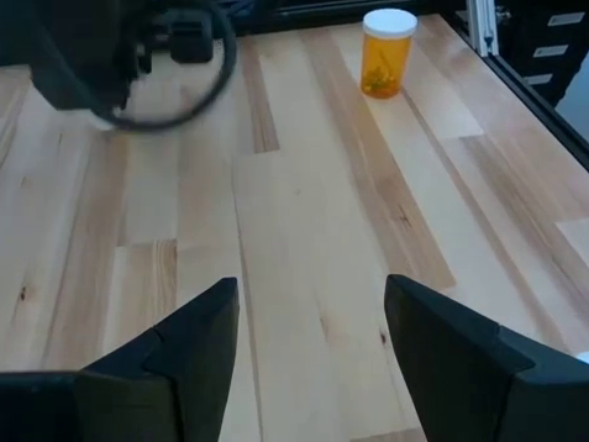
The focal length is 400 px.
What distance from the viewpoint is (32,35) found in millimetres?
178

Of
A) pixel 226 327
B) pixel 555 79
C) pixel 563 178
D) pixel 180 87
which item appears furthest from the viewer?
pixel 555 79

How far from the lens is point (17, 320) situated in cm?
24.1

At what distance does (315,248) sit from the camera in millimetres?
275

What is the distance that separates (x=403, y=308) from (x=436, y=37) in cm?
45.8

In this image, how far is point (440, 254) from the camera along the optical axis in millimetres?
271

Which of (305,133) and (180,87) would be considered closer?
(305,133)

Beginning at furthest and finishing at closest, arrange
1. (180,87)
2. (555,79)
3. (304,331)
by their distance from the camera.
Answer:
(555,79) > (180,87) > (304,331)

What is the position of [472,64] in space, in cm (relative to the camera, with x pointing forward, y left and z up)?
(42.7, -18.5, 16.3)

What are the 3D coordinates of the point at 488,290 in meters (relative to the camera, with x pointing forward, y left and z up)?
(0.253, -0.120, -0.043)

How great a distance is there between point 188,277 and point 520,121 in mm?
314

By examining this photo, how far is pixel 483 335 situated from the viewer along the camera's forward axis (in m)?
0.072

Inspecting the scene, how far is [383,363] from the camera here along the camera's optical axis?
0.734ft

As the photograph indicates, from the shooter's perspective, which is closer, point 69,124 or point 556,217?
point 556,217

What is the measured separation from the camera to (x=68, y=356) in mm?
226

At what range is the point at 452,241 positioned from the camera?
0.913 feet

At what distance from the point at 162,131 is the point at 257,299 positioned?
19.7cm

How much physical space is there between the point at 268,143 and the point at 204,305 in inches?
10.89

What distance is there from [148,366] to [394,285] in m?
0.063

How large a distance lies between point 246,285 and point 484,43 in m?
0.379

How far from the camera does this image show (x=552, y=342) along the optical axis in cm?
23.1

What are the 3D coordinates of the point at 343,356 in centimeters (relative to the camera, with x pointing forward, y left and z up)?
(22.6, -2.7, -7.6)

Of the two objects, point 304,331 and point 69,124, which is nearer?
point 304,331
